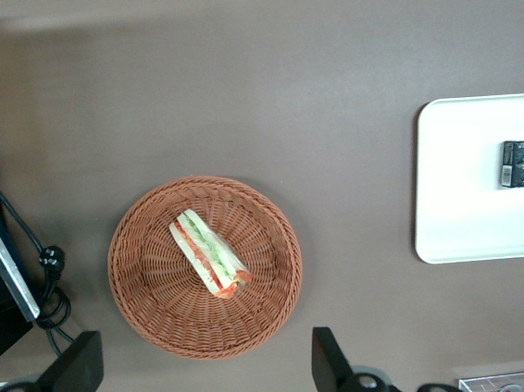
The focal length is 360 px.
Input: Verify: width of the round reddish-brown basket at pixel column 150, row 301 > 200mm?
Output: Yes.
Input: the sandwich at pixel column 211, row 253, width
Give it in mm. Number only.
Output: 56
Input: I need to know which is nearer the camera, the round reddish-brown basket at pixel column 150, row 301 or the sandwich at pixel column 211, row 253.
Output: sandwich
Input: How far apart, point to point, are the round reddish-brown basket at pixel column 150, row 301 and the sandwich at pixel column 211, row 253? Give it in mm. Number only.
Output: 168
